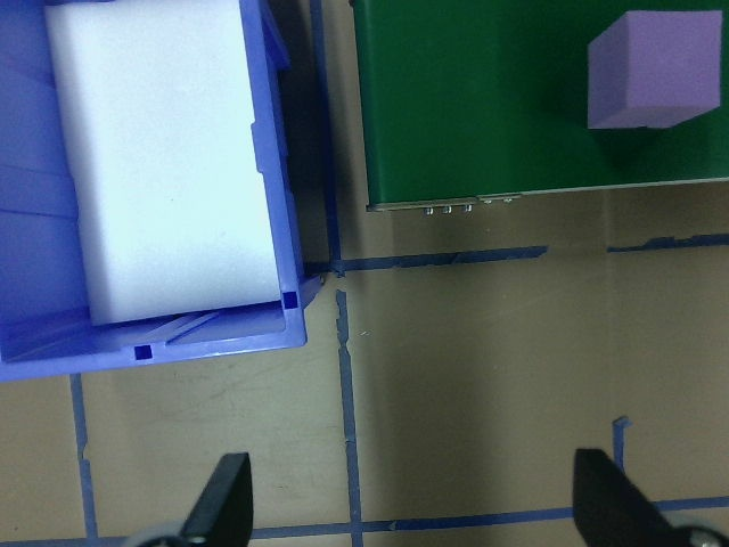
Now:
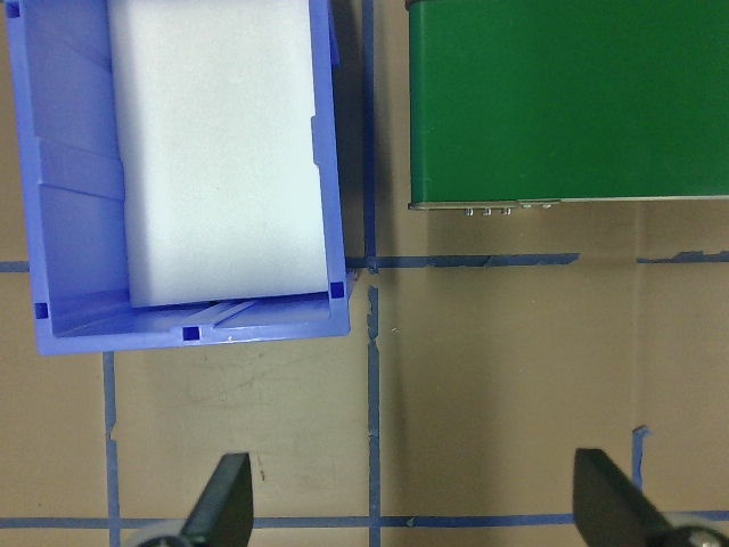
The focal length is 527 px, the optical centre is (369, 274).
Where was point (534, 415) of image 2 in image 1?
[511, 411]
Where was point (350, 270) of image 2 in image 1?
[314, 276]
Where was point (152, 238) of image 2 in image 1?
[108, 255]
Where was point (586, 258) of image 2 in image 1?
[555, 250]
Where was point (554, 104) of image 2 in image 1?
[508, 95]
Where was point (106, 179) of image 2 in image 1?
[56, 197]
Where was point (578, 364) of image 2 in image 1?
[552, 357]
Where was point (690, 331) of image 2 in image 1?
[665, 317]
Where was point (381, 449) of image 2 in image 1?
[358, 454]
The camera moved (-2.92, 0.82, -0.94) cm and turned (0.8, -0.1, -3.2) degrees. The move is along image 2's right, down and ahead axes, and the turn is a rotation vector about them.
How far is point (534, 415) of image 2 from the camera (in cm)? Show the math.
In image 1: (511, 411)
Lens distortion: small
Without the rotation = (511, 411) rotated by (-0.8, 0.1, 3.2) degrees = (504, 427)
Shift in x = 504 - 534 = -30 px
Pixels from centre = 504 - 369 = 135 px
Depth = (focal length * move right - pixels from centre * move ahead) / shift = (527 * (-2.92) - 135 * (-0.94)) / (-30) = (-1538.84 - (-126.9)) / (-30) = -1411.94 / (-30) = 47.1 cm
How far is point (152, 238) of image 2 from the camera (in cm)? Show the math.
In image 1: (108, 255)
Lens distortion: small
Without the rotation = (108, 255) rotated by (-0.8, 0.1, 3.2) degrees = (111, 248)
Shift in x = 111 - 152 = -41 px
Pixels from centre = 111 - 369 = -258 px
Depth = (focal length * move right - pixels from centre * move ahead) / shift = (527 * (-2.92) - (-258) * (-0.94)) / (-41) = (-1538.84 - 242.52) / (-41) = -1781.36 / (-41) = 43.4 cm
